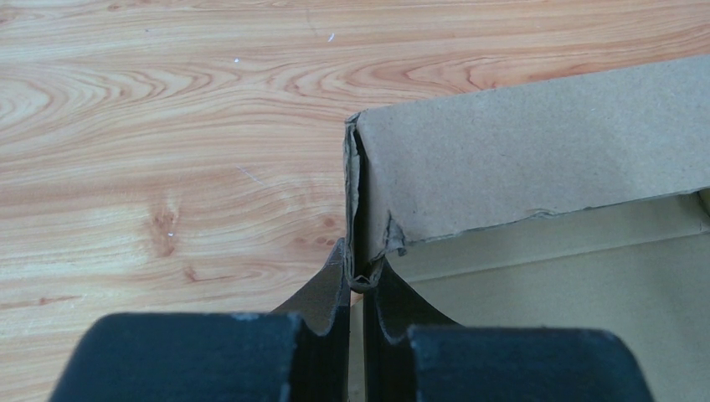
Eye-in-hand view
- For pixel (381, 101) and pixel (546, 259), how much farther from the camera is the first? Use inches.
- Around 1.4 in deeper.
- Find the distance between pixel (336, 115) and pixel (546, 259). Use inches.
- About 5.7 in apart.
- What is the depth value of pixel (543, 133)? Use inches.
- Roughly 3.5 in.
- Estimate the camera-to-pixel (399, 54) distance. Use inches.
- It's roughly 9.3 in from the lens.
